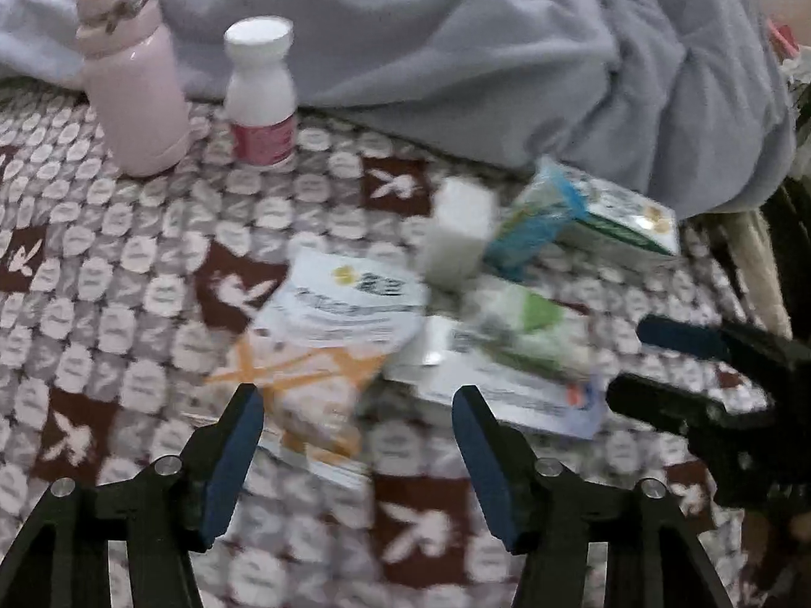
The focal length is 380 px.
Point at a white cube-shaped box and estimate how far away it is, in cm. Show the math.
Pixel: (458, 235)
Opposite edges: (426, 222), (485, 247)
Apparent span = √((485 - 426)² + (247 - 222)²) = 64 px
Real span ≈ 3.2 cm
Distance = focal length × real span / apparent span = 380 × 3.2 / 64 = 19.0 cm
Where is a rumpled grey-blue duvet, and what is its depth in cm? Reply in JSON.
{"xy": [455, 22], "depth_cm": 18.5}
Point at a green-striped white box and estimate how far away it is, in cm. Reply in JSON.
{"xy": [622, 220], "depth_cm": 21.2}
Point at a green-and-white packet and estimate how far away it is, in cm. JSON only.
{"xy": [523, 331], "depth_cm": 17.8}
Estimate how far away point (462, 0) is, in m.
0.175
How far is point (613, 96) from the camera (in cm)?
19.5
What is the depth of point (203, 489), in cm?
7.0
